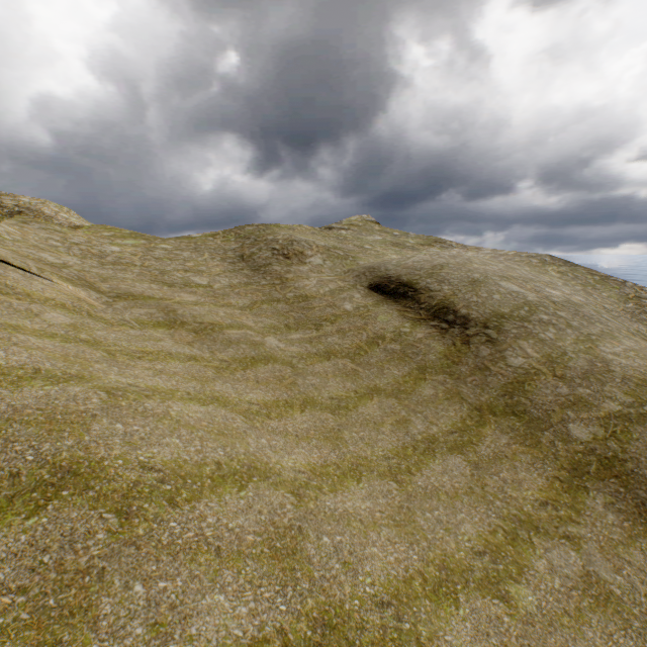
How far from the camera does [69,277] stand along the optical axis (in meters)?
14.7

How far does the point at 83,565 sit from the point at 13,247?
18231mm

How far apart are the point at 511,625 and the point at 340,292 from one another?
17.5 m

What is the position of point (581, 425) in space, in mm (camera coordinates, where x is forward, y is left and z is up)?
(11281, -9007, -3543)

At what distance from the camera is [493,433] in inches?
448

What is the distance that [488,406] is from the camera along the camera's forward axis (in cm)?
1238

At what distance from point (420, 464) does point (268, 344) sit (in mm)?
8110

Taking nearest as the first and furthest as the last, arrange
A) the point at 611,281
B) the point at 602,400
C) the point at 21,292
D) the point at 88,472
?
the point at 88,472 < the point at 21,292 < the point at 602,400 < the point at 611,281

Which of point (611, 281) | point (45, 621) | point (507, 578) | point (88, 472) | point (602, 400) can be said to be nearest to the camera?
point (45, 621)

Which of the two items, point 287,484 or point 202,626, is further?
point 287,484

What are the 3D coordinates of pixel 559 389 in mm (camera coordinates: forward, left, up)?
(12680, -9252, -2595)

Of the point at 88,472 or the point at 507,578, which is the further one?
the point at 507,578

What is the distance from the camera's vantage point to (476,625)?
5973mm

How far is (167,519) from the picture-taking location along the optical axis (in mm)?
5355

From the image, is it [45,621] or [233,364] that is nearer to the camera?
[45,621]

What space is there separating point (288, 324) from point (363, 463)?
9.62 metres

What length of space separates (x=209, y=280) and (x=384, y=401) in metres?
14.6

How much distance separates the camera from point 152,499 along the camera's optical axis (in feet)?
18.0

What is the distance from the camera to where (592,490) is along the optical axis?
9.38m

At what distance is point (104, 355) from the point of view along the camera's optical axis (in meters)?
9.55

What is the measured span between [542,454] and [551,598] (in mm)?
4581

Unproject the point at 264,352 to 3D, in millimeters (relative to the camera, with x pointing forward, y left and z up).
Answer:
(14008, 2561, -1248)

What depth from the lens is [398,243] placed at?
42.3 metres
